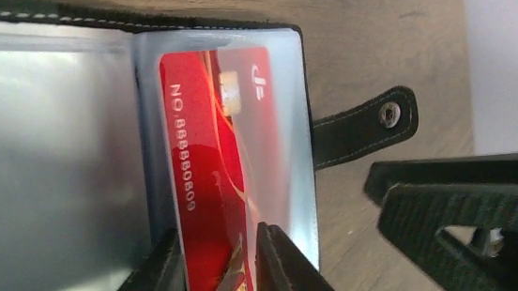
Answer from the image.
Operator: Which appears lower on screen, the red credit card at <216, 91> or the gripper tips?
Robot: The gripper tips.
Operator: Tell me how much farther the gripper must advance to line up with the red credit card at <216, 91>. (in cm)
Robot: Around 1.2 centimeters.
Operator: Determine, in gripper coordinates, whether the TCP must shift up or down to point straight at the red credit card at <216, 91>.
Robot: Up.
